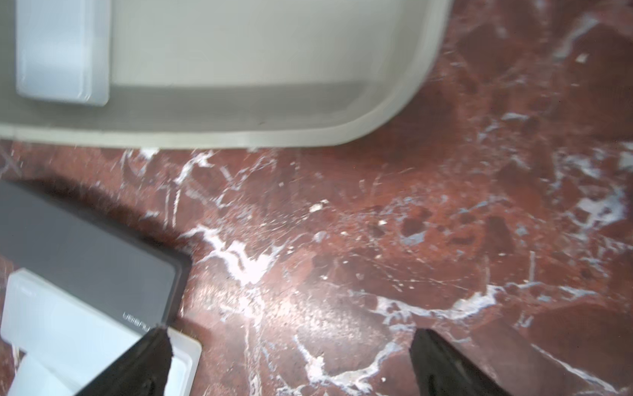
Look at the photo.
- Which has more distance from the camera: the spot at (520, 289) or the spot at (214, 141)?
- The spot at (520, 289).
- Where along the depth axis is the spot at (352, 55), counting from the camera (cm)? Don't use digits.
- Nineteen centimetres.
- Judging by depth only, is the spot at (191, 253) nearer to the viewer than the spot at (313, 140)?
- Nope.
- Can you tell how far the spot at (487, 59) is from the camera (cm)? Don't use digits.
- Nineteen centimetres.
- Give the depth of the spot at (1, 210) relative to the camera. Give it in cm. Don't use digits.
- Twenty-one centimetres.
